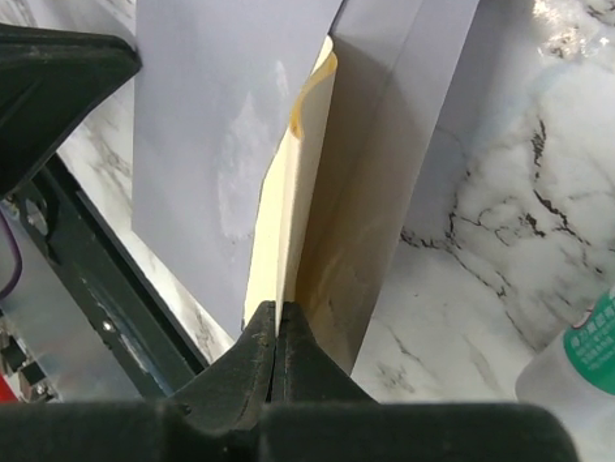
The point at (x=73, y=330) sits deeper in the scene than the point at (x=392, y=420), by 470 mm.
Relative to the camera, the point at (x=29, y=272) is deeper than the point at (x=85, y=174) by 215 mm.
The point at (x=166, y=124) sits 223 mm from the camera.
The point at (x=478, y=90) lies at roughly 122 mm from the camera.
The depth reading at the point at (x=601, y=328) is 114 mm.
